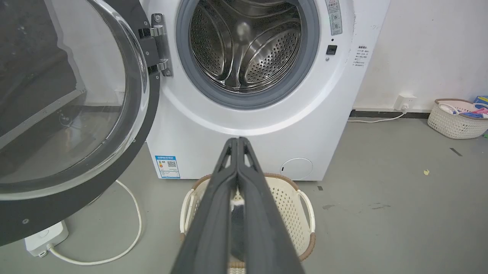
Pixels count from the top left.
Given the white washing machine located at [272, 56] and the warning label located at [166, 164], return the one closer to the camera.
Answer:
The warning label
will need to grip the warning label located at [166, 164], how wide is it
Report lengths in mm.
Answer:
~70 millimeters
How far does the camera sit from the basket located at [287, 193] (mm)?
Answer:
~543 millimeters
